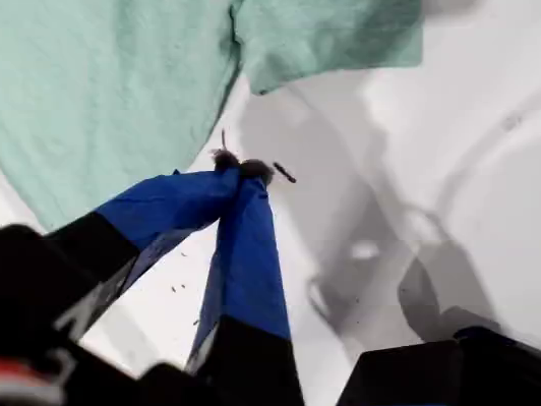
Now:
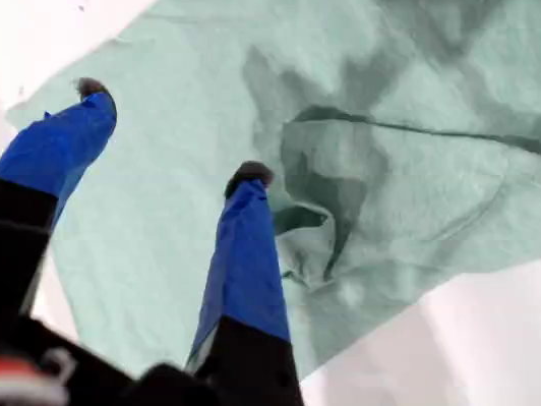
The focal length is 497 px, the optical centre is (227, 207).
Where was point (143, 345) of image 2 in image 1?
[76, 169]
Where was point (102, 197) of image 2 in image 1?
out of view
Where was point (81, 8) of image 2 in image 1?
out of view
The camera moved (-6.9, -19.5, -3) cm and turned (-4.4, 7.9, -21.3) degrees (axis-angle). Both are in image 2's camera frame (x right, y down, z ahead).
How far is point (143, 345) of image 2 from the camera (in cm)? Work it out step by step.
Match in image 1: (76, 169)
Lens distortion: small
With the camera's turn undone = (76, 169) rotated by (4.4, -7.9, 21.3) degrees = (30, 59)
Disparity in y = 59 - 345 = -286 px
Pixels from centre = 59 - 207 = -148 px
Depth = (focal length * move down - pixels from centre * move ahead) / disparity = (497 * (-19.5) - (-148) * (-3)) / (-286) = (-9691.5 - 444) / (-286) = -10135.5 / (-286) = 35.4 cm
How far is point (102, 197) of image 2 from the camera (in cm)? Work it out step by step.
Match in image 1: out of view, so can't triangulate
Depth ≈ 35.5 cm
